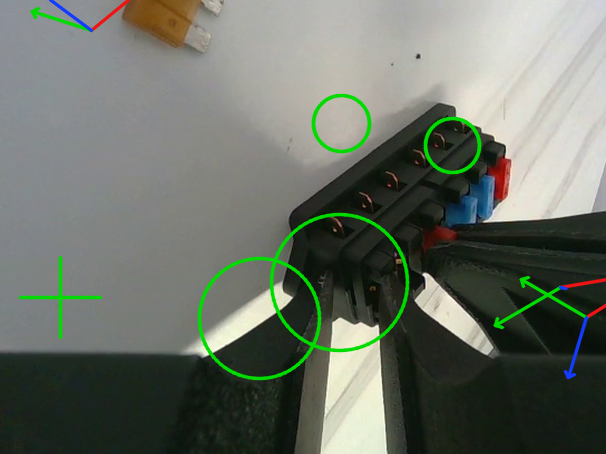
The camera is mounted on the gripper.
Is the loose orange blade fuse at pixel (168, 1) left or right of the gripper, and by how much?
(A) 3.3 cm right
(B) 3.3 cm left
(B)
